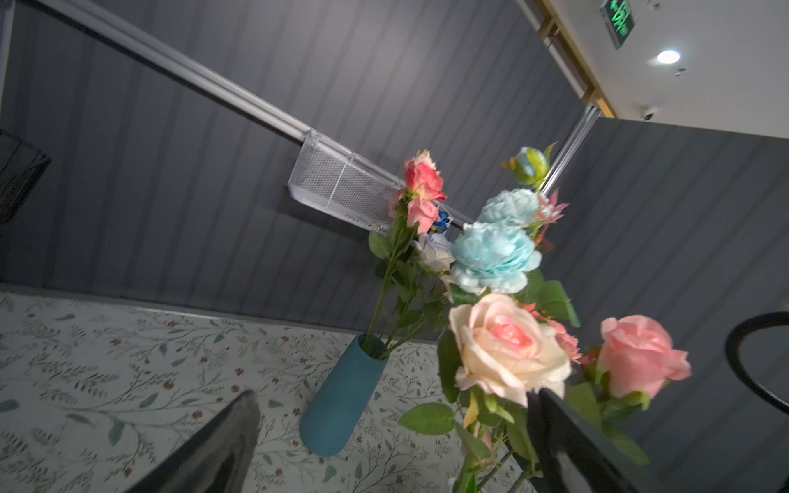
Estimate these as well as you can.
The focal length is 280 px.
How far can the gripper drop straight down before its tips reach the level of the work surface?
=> 43.9 cm
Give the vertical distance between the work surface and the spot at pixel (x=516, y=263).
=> 48.5 cm
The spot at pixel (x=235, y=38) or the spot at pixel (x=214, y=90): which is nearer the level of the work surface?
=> The spot at pixel (x=214, y=90)
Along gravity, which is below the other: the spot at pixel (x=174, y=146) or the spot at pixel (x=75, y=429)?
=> The spot at pixel (x=75, y=429)
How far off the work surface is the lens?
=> 50.6 cm
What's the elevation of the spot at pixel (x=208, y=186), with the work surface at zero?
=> 27.1 cm
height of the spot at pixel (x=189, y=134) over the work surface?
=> 35.2 cm
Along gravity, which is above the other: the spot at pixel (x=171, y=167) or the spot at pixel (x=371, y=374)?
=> The spot at pixel (x=171, y=167)
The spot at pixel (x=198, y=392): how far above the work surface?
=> 0.0 cm
